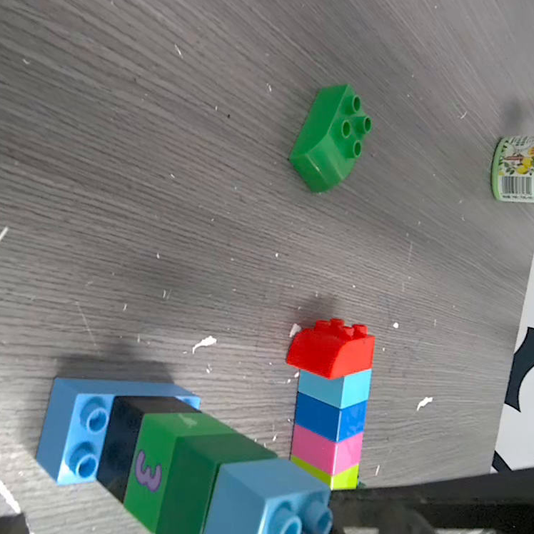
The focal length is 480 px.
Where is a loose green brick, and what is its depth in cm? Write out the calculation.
Pixel: (328, 139)
Endpoints: (303, 126), (361, 152)
Span in the image = √((361 − 303)² + (152 − 126)²) = 64 px
Real span ≈ 3.5 cm
Depth = focal length × real span / span in the image = 480 × 3.5 / 64 = 26.2 cm
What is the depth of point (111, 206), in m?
0.19
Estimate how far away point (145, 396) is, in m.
0.19
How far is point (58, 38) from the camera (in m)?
0.17
